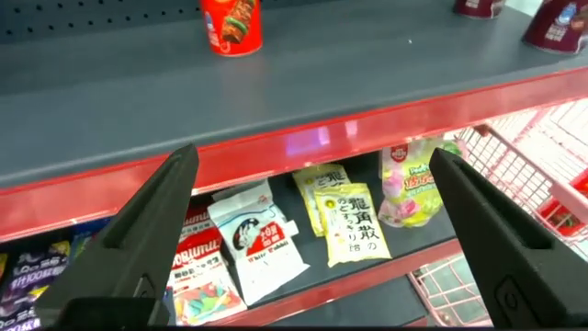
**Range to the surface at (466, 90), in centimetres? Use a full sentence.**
The depth of the surface at (466, 90) is 30.9 centimetres.

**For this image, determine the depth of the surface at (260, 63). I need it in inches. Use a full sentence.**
The estimated depth of the surface at (260, 63) from the camera is 13.7 inches.

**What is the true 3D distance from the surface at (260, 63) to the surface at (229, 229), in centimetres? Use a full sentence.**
The 3D distance between the surface at (260, 63) and the surface at (229, 229) comes to 36.8 centimetres.

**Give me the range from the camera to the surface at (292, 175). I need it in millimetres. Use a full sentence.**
The surface at (292, 175) sits 754 millimetres from the camera.

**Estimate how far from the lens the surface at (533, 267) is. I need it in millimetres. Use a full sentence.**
From the viewpoint of this photo, the surface at (533, 267) is 74 millimetres away.

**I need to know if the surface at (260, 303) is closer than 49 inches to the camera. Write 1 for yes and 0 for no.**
1

